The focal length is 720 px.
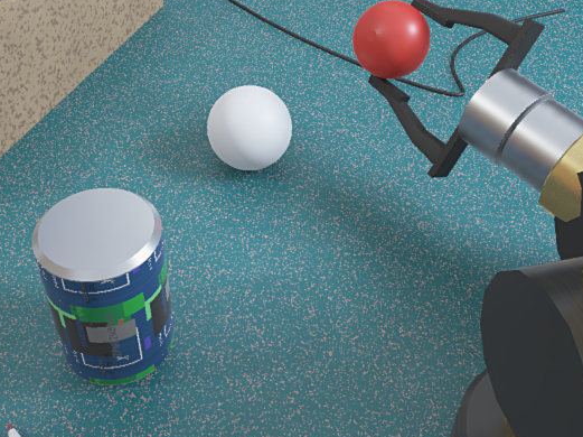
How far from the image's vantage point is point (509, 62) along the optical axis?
0.495 metres

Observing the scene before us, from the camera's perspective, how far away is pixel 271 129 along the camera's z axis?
571 mm

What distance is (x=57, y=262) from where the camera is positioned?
0.390 metres

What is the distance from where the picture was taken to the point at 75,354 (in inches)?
17.46

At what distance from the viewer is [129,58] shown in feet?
2.406

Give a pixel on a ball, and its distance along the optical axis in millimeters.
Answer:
(250,128), 565 millimeters

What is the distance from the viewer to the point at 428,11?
0.532 metres

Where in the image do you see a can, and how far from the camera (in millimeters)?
(106, 284), 391 millimeters

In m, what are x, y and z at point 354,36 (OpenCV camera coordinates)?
(0.049, -0.142, 0.552)

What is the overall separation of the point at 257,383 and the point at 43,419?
0.442 ft

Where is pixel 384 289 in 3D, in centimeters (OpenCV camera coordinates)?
(6.7, 5.1, 52.9)

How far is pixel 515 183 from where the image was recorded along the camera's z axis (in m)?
0.617

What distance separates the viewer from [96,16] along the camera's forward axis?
2.271 ft
